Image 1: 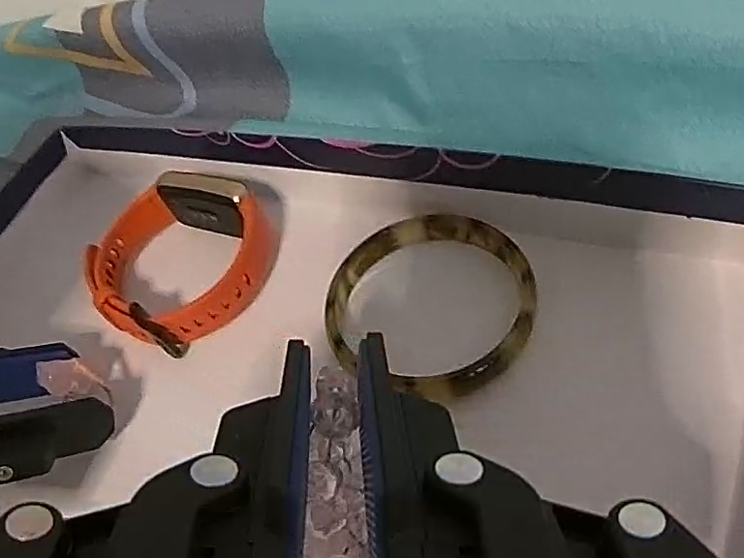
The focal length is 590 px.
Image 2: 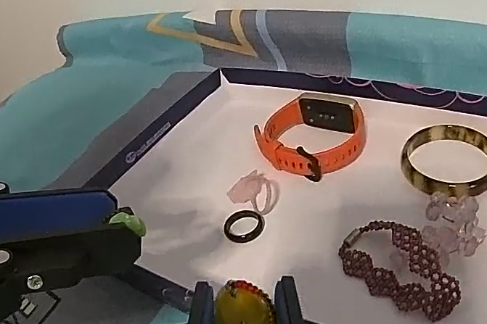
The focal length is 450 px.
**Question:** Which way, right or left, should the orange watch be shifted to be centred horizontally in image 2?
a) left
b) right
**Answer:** a) left

